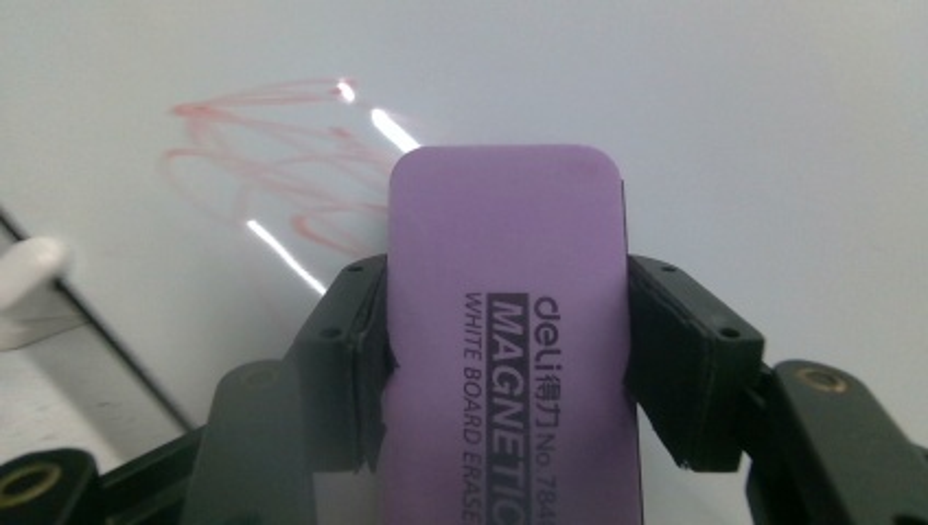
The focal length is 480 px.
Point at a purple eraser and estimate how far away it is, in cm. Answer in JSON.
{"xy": [511, 451], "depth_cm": 8.2}
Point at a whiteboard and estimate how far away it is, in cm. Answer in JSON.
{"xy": [204, 117], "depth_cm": 13.4}
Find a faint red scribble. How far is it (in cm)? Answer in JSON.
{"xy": [265, 141], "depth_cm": 13.3}
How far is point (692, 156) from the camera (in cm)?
13.1
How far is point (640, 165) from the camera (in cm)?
13.1
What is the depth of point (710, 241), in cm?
12.6
